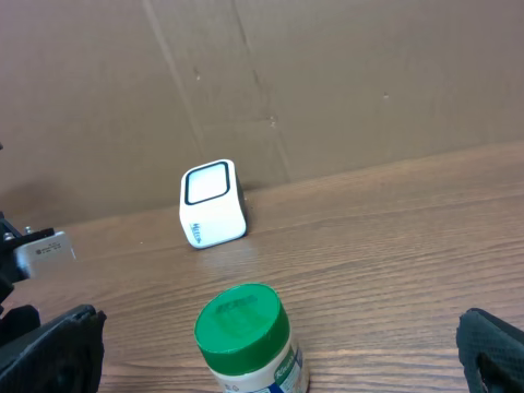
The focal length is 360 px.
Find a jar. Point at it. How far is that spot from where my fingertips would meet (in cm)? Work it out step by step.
Where the fingertips would meet: pixel (288, 325), depth ≈ 9.5 cm
Jar: pixel (247, 344), depth ≈ 22.7 cm
Forward = object depth - fingertip depth = 22.7 - 9.5 = 13.2 cm
Right of the fingertips ≈ -2.7 cm
Down from the fingertips ≈ 6.1 cm
Distance = √(forward² + right² + down²) = √(13.2² + (-2.7)² + 6.1²) = 14.8 cm
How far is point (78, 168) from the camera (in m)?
0.739
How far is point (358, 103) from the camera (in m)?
0.576
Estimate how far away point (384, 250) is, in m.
0.407
